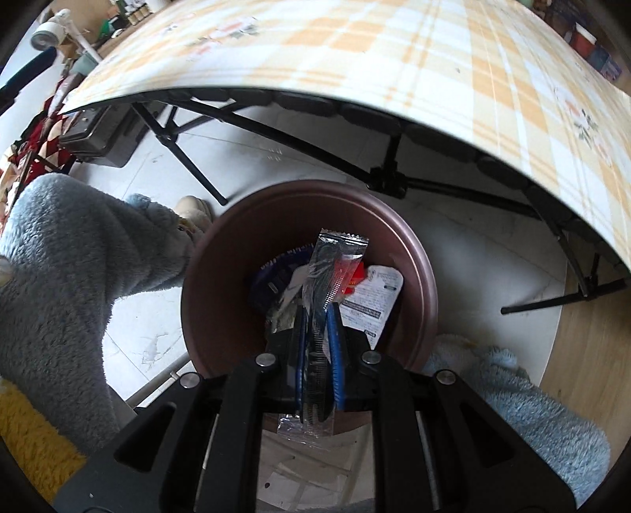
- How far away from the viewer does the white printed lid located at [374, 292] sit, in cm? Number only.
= 28
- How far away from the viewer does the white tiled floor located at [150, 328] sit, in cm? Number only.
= 60
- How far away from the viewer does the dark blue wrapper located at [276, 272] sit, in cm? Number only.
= 32
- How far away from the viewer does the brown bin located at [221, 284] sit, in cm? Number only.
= 28
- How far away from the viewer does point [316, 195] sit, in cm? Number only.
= 25
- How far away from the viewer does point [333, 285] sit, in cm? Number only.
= 13
